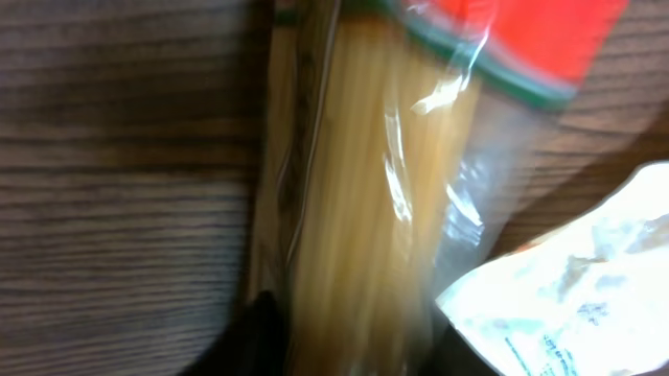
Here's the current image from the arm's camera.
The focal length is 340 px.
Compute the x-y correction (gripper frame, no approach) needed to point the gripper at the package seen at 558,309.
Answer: 10.9 centimetres to the right, then 5.2 centimetres down.
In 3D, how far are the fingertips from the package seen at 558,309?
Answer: 13.0 centimetres.
